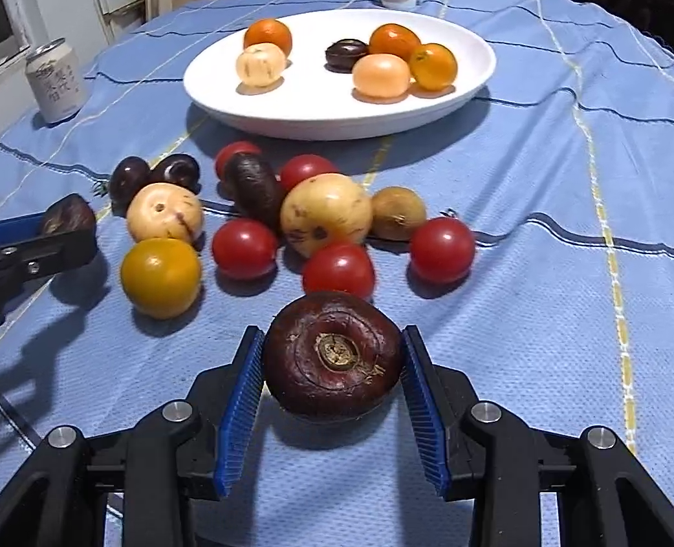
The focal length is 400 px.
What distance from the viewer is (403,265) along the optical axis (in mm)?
186

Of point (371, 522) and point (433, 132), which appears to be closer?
point (371, 522)

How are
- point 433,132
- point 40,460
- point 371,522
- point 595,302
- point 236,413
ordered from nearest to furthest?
1. point 40,460
2. point 236,413
3. point 371,522
4. point 595,302
5. point 433,132

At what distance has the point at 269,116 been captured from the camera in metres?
0.215

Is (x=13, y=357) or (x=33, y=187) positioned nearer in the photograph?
(x=13, y=357)

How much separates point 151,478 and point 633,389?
0.559 ft

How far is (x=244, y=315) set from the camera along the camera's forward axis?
0.176m

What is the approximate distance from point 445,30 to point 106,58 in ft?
1.558

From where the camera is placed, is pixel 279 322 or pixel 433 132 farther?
pixel 433 132

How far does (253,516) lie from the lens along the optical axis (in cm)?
11.5

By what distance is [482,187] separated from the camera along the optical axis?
21.4 cm

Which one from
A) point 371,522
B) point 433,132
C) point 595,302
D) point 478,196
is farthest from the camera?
point 433,132

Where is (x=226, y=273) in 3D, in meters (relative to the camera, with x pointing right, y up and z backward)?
(-0.050, 0.000, -0.176)

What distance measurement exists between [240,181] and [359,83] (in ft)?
0.474

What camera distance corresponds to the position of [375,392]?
107 mm

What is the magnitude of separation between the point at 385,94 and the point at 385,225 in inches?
5.36

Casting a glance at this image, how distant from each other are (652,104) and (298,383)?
1.301 feet

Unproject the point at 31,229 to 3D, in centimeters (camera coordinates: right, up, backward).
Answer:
(-17.0, 2.0, -17.3)

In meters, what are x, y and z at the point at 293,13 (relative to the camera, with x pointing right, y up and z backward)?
(-0.067, 0.393, -0.510)

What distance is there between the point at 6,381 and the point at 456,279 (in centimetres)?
23.0

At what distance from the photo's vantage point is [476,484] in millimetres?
64

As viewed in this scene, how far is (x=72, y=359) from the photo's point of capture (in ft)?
0.528

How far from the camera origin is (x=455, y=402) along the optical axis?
83mm
